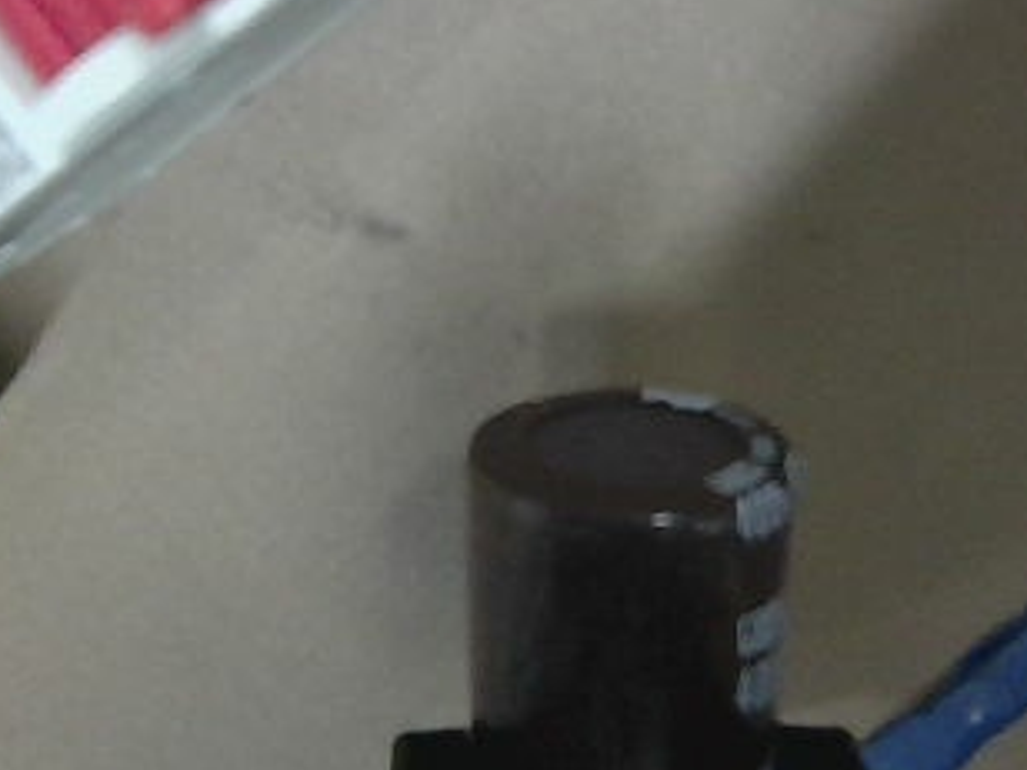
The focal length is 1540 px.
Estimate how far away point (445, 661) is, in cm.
18.1
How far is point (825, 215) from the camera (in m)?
0.15
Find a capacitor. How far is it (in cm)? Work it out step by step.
Location: (635, 508)
Endpoints: (475, 705), (775, 705)
Span in the image = 775 - 475 = 300 px
Actual span: about 2.7 cm
Depth = focal length * actual span / span in the image = 1540 * 2.7 / 300 = 13.9 cm
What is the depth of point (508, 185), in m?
0.16
